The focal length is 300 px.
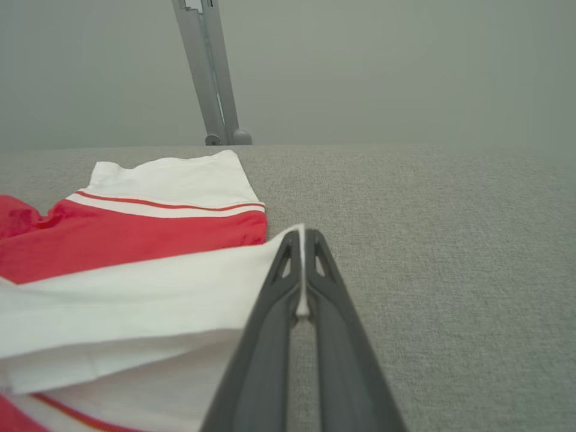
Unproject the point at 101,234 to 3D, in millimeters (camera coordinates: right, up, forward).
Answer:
(-130, -13, 206)

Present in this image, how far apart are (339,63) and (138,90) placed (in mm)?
386

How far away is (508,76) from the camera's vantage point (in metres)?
0.48

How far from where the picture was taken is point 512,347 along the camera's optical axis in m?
0.15

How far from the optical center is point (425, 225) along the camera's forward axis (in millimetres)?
219

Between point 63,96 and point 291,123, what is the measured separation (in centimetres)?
46.3

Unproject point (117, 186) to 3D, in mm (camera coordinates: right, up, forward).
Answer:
(-146, 25, 253)

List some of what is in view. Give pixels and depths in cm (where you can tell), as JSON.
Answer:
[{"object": "metal post", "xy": [209, 72], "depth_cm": 54.4}, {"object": "white sleeve", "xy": [106, 299]}]

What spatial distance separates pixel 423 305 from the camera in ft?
0.56

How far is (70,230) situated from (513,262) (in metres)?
0.30

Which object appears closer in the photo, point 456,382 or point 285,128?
point 456,382

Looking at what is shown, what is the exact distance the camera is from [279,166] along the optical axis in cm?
28.5

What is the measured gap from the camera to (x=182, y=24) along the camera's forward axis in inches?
19.30

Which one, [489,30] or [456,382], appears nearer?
[456,382]

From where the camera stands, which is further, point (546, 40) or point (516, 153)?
point (546, 40)

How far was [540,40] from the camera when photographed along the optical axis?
435 millimetres

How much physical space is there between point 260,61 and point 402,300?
0.49 meters

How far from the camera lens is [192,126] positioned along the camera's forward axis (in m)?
0.62
